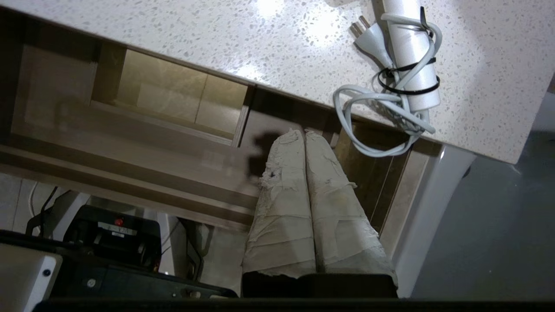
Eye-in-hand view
Q1. What is the depth separation between the surface at (341,29) and the surface at (429,265), the farther of the two, in centimeters? Round it.
A1. 31

Q2. What is the depth separation between the surface at (115,102) and the surface at (207,231), the farther of the two, in centimeters? Round it.
A2. 35

Q3. Can you measure the surface at (429,265) to the surface at (143,180), in centimeters? Round it.
A3. 79

Q4. How much distance separates the camera from the surface at (143,180), in centimeters? Round it.
A4. 84

Q5. Give the 3D distance separating the surface at (207,231) and the surface at (115,102). (Unit: centimeters) Round it.
A5. 62

